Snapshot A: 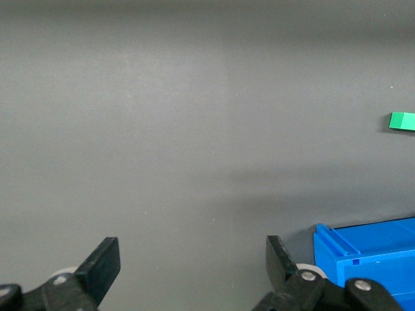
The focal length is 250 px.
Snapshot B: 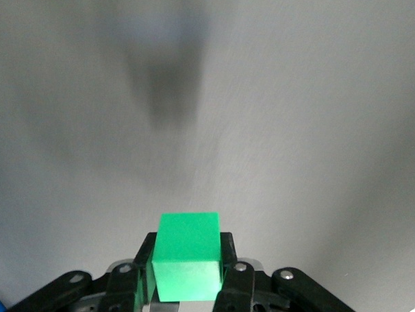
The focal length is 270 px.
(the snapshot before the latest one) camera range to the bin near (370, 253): 18.2 inches
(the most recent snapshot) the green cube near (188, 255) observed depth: 5.2 inches
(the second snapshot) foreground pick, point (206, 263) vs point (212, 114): Point (206, 263)
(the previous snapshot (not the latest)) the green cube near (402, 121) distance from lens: 21.2 inches
